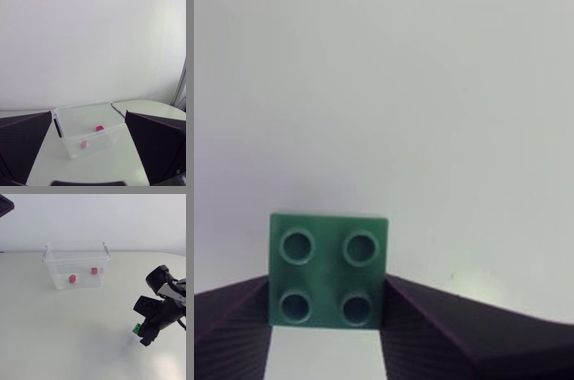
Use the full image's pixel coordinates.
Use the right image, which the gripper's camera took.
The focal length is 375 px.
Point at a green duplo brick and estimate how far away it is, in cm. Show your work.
Location: (331, 272)
Edge pixels: (268, 268), (385, 274)
Span in pixels = √((385 - 268)² + (274 - 268)²) = 117 px
Actual span ≈ 3.2 cm
Depth = focal length · actual span / span in pixels = 375 · 3.2 / 117 = 10.3 cm
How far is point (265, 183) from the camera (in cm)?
15.6
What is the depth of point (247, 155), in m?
0.156
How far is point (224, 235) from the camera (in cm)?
15.3
